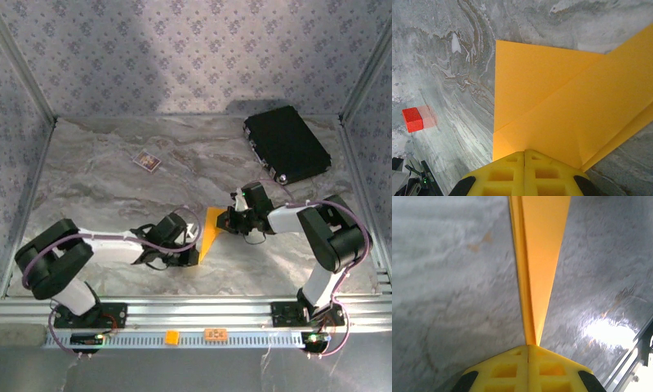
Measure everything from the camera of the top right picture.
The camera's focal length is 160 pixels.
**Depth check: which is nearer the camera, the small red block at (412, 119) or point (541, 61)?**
The closer one is point (541, 61).

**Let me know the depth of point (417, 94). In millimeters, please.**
Close to 344 millimeters.

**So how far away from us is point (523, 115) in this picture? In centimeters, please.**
9 centimeters or so.

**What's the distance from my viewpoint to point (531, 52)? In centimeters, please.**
8 centimeters or so.

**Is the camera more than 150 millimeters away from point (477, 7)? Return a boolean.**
False

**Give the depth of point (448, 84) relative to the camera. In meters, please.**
The depth is 0.18 meters.

